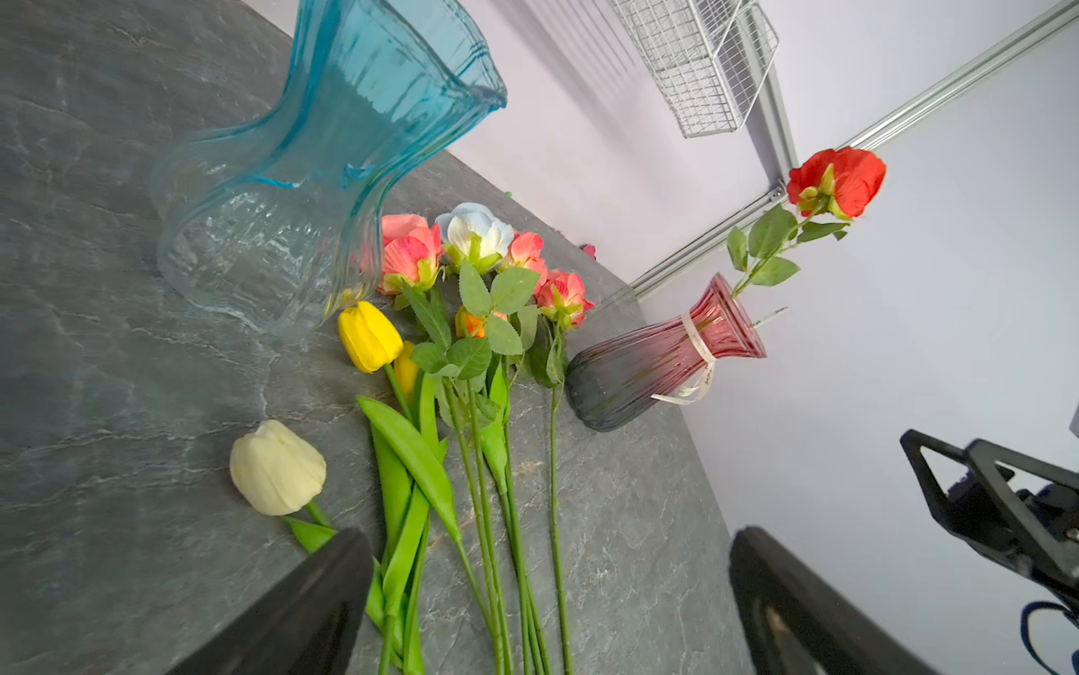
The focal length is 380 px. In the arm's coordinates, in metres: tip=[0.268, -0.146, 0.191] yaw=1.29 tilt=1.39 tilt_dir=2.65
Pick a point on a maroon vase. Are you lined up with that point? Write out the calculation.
Maroon vase: pixel (642, 364)
Where the gripper would land if lowered vertically: (262, 649)
Gap right in the picture: about 0.244 m
Gap up in the picture: about 0.266 m
Picture right, in the arm's axes = (cos(yaw), sin(yaw)) = (cos(1.29), sin(1.29)) = (0.277, 0.961)
Picture up, in the arm's axes = (-sin(yaw), cos(yaw)) = (-0.961, 0.277)
Move = gap right * picture right + gap up * picture up = 0.244 * (0.277, 0.961) + 0.266 * (-0.961, 0.277) = (-0.188, 0.308) m
Goal = tip + move = (0.268, -0.146) + (-0.188, 0.308) = (0.080, 0.162) m
Length of the move = sqrt((-0.188)^2 + 0.308^2) = 0.361 m
Lined up (within 0.02 m)? 0.361 >= 0.02, so no
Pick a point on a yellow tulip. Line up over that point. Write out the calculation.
Yellow tulip: pixel (368, 333)
Where the gripper would land if lowered vertically: (262, 649)
Gap right in the picture: about -0.027 m (measured parallel to the ground, though from here the point appears right of the landing spot)
Gap up in the picture: about 0.147 m
Picture right, in the arm's axes = (cos(yaw), sin(yaw)) = (cos(1.29), sin(1.29)) = (0.277, 0.961)
Picture up, in the arm's axes = (-sin(yaw), cos(yaw)) = (-0.961, 0.277)
Move = gap right * picture right + gap up * picture up = -0.027 * (0.277, 0.961) + 0.147 * (-0.961, 0.277) = (-0.149, 0.015) m
Goal = tip + move = (0.268, -0.146) + (-0.149, 0.015) = (0.119, -0.131) m
Length of the move = sqrt((-0.149)^2 + 0.015^2) = 0.150 m
Lined up before moving (within 0.02 m)? 0.150 >= 0.02, so no
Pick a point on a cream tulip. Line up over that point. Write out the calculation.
Cream tulip: pixel (275, 465)
Where the gripper would land if lowered vertically: (262, 649)
Gap right in the picture: about -0.038 m (measured parallel to the ground, though from here the point appears right of the landing spot)
Gap up in the picture: about 0.059 m
Picture right, in the arm's axes = (cos(yaw), sin(yaw)) = (cos(1.29), sin(1.29)) = (0.277, 0.961)
Picture up, in the arm's axes = (-sin(yaw), cos(yaw)) = (-0.961, 0.277)
Move = gap right * picture right + gap up * picture up = -0.038 * (0.277, 0.961) + 0.059 * (-0.961, 0.277) = (-0.067, -0.020) m
Goal = tip + move = (0.268, -0.146) + (-0.067, -0.020) = (0.201, -0.166) m
Length of the move = sqrt((-0.067)^2 + (-0.020)^2) = 0.070 m
Lined up before moving (within 0.02 m)? 0.070 >= 0.02, so no
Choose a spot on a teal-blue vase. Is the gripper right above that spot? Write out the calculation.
Teal-blue vase: pixel (267, 193)
Where the gripper would land if lowered vertically: (262, 649)
Gap right in the picture: about -0.106 m
Gap up in the picture: about 0.137 m
Picture right, in the arm's axes = (cos(yaw), sin(yaw)) = (cos(1.29), sin(1.29)) = (0.277, 0.961)
Picture up, in the arm's axes = (-sin(yaw), cos(yaw)) = (-0.961, 0.277)
Move = gap right * picture right + gap up * picture up = -0.106 * (0.277, 0.961) + 0.137 * (-0.961, 0.277) = (-0.161, -0.064) m
Goal = tip + move = (0.268, -0.146) + (-0.161, -0.064) = (0.107, -0.210) m
Length of the move = sqrt((-0.161)^2 + (-0.064)^2) = 0.173 m
Lined up (within 0.02 m)? 0.173 >= 0.02, so no
